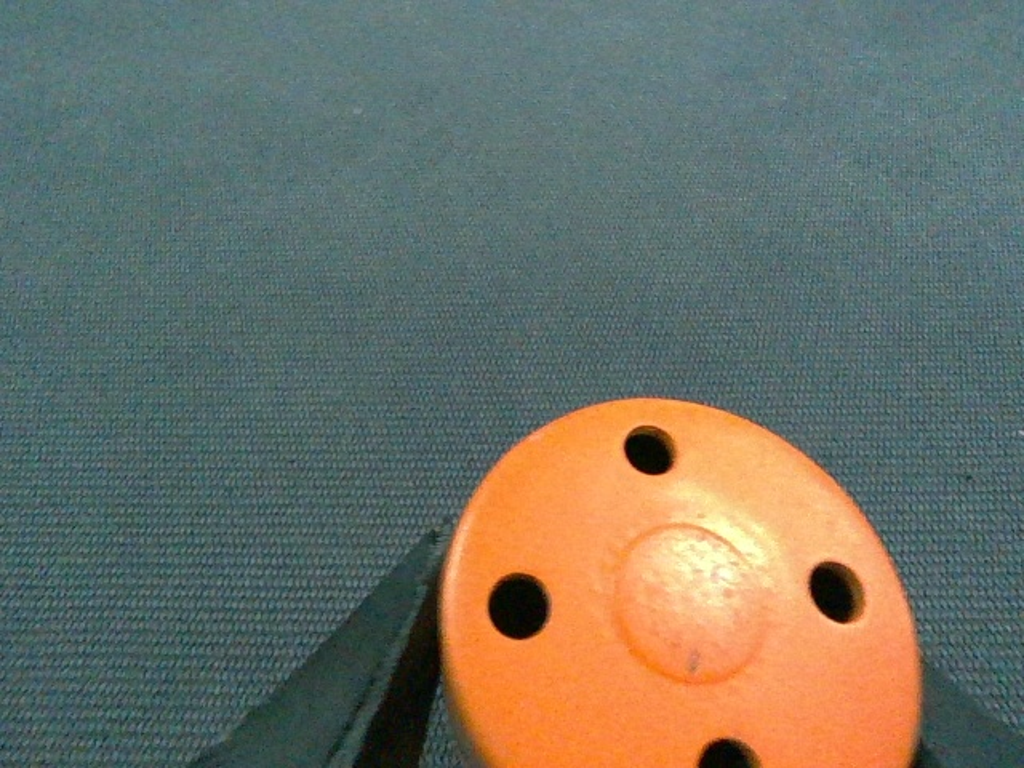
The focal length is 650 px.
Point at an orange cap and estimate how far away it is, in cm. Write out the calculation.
Position in the image: (669, 592)
Opposite edges: (442, 584), (900, 584)
Size in the image = 900 - 442 = 458 px
Physical size ≈ 5.1 cm
Depth = focal length · physical size / size in the image = 650 · 5.1 / 458 = 7.2 cm
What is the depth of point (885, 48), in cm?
28.6
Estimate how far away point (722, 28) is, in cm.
29.8
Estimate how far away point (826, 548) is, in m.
0.071
